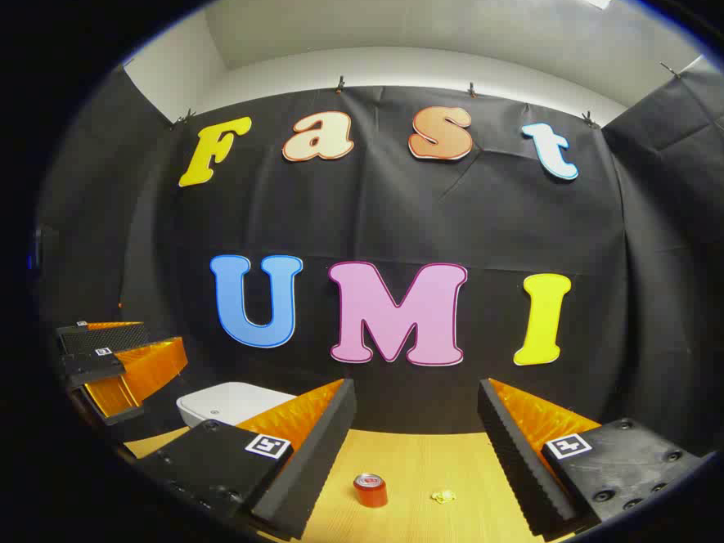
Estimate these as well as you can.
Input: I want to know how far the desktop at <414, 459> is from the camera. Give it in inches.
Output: 20.9 inches.
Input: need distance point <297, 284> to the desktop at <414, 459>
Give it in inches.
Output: 25.3 inches.
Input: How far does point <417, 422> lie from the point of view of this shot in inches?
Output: 25.7 inches.
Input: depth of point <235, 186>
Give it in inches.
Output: 28.5 inches.
